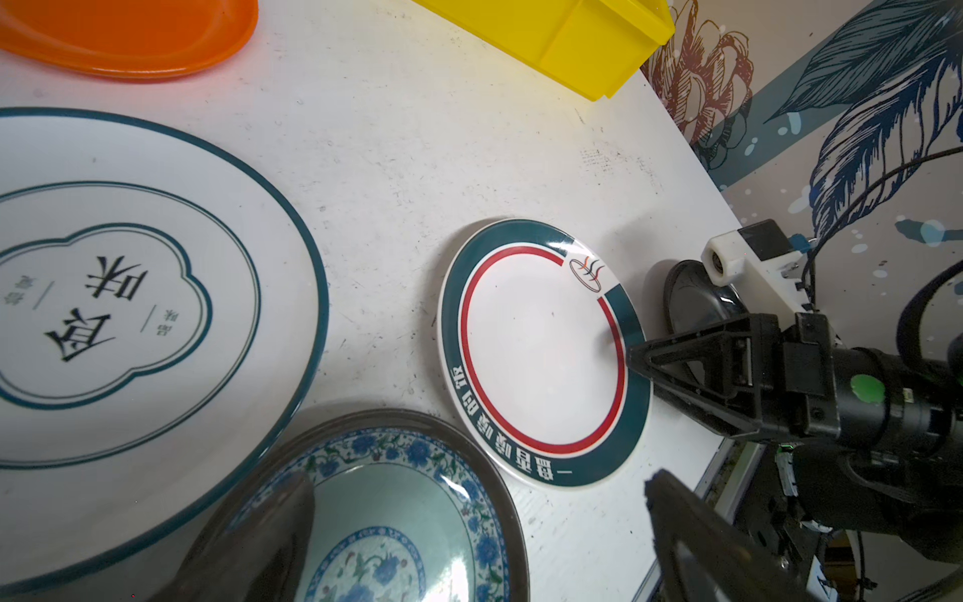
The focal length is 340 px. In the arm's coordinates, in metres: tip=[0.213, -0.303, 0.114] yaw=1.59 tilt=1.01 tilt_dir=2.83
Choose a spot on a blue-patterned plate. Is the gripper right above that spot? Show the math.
Blue-patterned plate: at (396, 520)
Spot straight below the gripper: (391, 480)
Gap right in the picture ~ 0.006 m
Gap up in the picture ~ -0.017 m
Picture right, in the arm's axes = (cos(yaw), sin(yaw)) = (cos(1.59), sin(1.59)) = (-0.019, 1.000)
Picture up, in the arm's axes = (-sin(yaw), cos(yaw)) = (-1.000, -0.019)
Move = gap right * picture right + gap up * picture up = 0.006 * (-0.019, 1.000) + (-0.017) * (-1.000, -0.019) = (0.017, 0.006) m
Goal = tip + move = (0.213, -0.303) + (0.017, 0.006) = (0.230, -0.297) m
Distance to move = sqrt(0.017**2 + 0.006**2) = 0.018 m
Lined up (within 0.02 m)? 0.018 < 0.02, so yes
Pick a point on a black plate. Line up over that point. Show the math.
Black plate: at (698, 307)
Spot straight below the gripper: (391, 480)
Gap right in the picture ~ 0.302 m
Gap up in the picture ~ 0.146 m
Picture right, in the arm's axes = (cos(yaw), sin(yaw)) = (cos(1.59), sin(1.59)) = (-0.019, 1.000)
Picture up, in the arm's axes = (-sin(yaw), cos(yaw)) = (-1.000, -0.019)
Move = gap right * picture right + gap up * picture up = 0.302 * (-0.019, 1.000) + 0.146 * (-1.000, -0.019) = (-0.152, 0.299) m
Goal = tip + move = (0.213, -0.303) + (-0.152, 0.299) = (0.061, -0.004) m
Distance to move = sqrt((-0.152)**2 + 0.299**2) = 0.335 m
Already lined up (within 0.02 m)? 0.335 >= 0.02, so no
